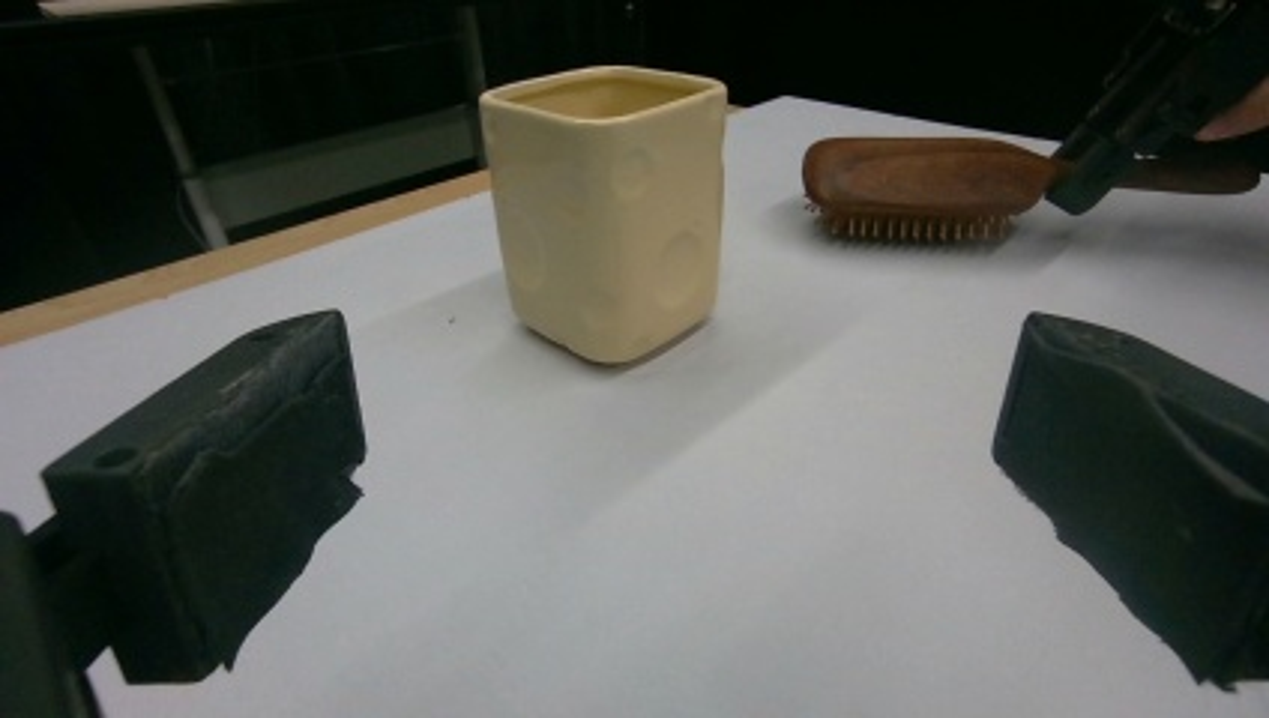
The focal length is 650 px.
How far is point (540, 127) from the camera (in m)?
0.238
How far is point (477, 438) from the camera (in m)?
0.257
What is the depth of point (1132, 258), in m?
0.365
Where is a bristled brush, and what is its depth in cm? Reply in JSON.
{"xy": [896, 186], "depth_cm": 37.1}
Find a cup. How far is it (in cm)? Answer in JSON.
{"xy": [600, 133], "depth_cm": 22.6}
